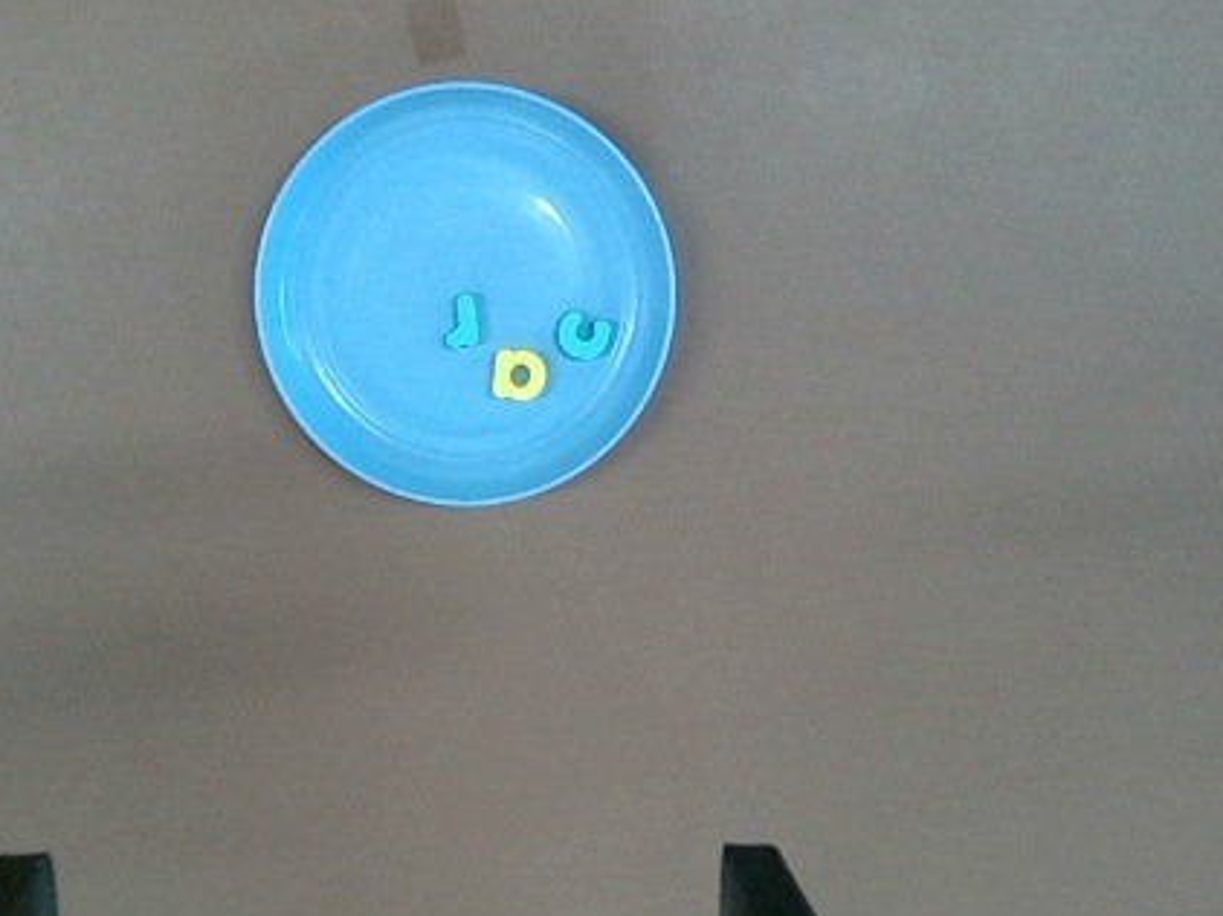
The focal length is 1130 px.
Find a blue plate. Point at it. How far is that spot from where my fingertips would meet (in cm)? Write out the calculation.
Where the fingertips would meet: pixel (396, 875), depth: about 16.4 cm
Blue plate: pixel (468, 276), depth: about 54.3 cm
Ahead = object depth - fingertip depth = 54.3 - 16.4 = 37.9 cm
Right of the fingertips: about 1.1 cm
Down from the fingertips: about -14.6 cm
Total distance = sqrt(ahead^2 + right^2 + down^2) = sqrt(37.9^2 + 1.1^2 + (-14.6)^2) = 40.6 cm
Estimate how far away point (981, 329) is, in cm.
54.4
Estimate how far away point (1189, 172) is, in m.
0.527
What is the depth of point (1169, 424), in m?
0.549
